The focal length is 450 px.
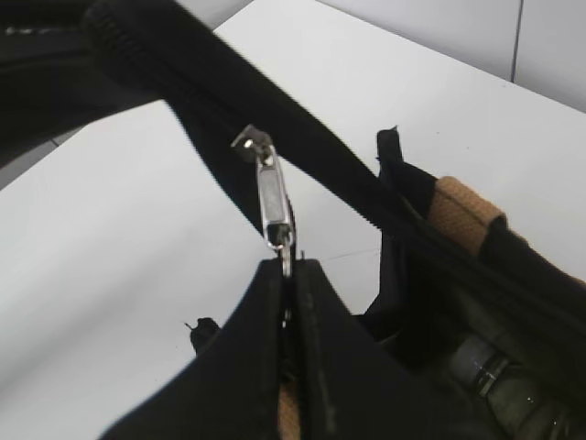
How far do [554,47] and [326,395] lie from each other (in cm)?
39.4

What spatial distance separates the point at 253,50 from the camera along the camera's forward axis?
575 millimetres

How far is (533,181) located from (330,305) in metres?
0.301

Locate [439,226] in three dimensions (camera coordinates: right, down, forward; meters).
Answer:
(0.055, 0.009, 0.171)

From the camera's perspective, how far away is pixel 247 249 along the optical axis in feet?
1.310

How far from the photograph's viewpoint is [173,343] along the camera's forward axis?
1.225ft

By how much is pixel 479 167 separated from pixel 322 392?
0.335 meters

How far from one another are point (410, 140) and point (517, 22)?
12.9 centimetres

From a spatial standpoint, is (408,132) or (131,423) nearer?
(131,423)

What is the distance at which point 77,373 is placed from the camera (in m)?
0.389

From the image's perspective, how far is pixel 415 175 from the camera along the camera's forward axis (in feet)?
0.555

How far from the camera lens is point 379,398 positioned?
0.207ft

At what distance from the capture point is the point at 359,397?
0.063m

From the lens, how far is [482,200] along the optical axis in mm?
155

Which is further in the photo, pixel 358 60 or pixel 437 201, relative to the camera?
pixel 358 60

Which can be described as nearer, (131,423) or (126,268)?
(131,423)

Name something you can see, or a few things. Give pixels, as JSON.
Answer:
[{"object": "zipper", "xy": [273, 196]}]

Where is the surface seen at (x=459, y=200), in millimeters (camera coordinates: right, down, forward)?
(58, -1, 159)
